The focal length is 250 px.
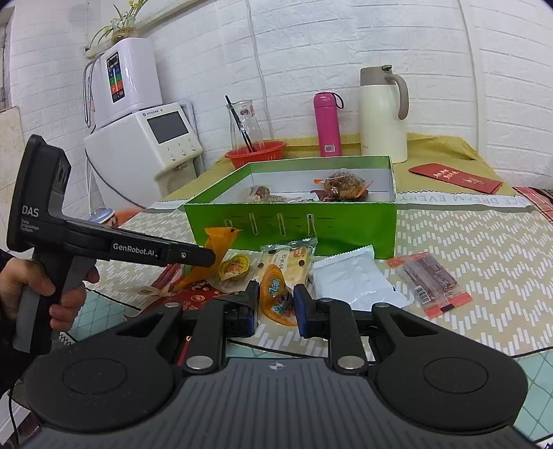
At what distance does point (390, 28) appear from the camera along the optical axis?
0.52 metres

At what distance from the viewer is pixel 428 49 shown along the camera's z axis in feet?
1.68

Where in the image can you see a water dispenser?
(145, 138)

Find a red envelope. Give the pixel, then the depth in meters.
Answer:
(456, 178), 0.447 meters

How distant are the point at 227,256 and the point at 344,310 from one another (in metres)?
0.27

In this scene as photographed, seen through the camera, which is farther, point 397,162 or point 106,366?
point 397,162

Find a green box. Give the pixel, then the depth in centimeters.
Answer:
(290, 221), 29.4 centimeters

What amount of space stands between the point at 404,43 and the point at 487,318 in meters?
0.73

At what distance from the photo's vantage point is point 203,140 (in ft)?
2.99

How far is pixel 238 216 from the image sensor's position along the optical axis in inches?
12.57

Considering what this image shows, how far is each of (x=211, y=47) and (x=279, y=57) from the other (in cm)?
26.0

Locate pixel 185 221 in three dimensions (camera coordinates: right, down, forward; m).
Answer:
(-0.176, -0.008, 0.481)

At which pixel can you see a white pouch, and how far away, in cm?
(353, 280), 21.5 cm

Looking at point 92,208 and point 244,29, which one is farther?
point 92,208

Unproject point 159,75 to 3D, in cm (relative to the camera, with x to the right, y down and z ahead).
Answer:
(-46.9, -59.8, 83.0)

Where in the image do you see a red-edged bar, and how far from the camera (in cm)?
(429,280), 21.8 cm

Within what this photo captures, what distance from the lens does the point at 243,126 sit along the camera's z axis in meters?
0.68

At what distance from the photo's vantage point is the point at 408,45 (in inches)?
20.81

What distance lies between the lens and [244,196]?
499 mm

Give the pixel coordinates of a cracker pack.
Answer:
(289, 261)

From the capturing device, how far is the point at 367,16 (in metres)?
0.53

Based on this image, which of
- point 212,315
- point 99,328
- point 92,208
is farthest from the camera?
point 92,208

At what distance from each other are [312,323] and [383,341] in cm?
2.8
